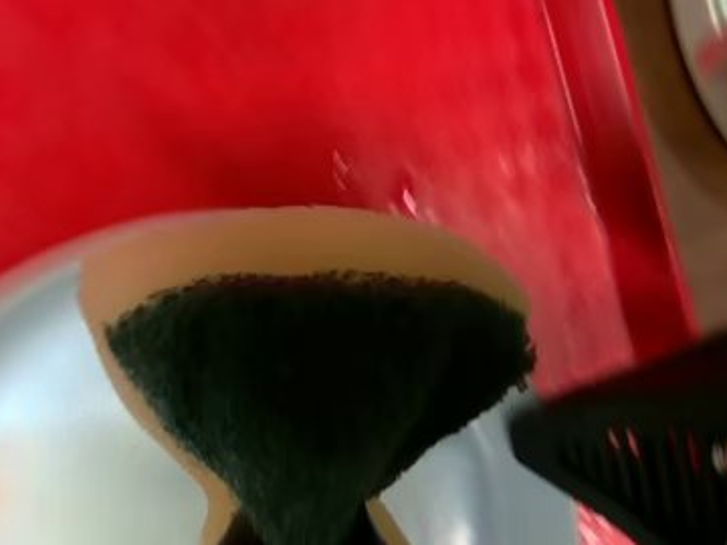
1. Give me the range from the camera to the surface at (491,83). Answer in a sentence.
The z-distance from the camera to the surface at (491,83) is 21.1 centimetres.
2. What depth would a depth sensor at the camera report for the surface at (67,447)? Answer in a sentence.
From the lens, the surface at (67,447) is about 14.1 centimetres away.
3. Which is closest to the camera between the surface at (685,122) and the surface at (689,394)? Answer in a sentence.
Between the surface at (685,122) and the surface at (689,394), the one that comes first in depth is the surface at (689,394).
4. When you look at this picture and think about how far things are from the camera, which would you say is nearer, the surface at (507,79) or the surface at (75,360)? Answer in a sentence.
The surface at (507,79) and the surface at (75,360) differ in depth, and the closer of them is the surface at (75,360).
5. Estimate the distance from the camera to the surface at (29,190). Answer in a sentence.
Measured from the camera, the surface at (29,190) is 14.3 centimetres away.
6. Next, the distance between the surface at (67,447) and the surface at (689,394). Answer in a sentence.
The real-world distance between the surface at (67,447) and the surface at (689,394) is approximately 13.2 centimetres.
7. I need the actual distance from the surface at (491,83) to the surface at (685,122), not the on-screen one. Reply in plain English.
Straight-line distance, the surface at (491,83) to the surface at (685,122): 9.3 centimetres.
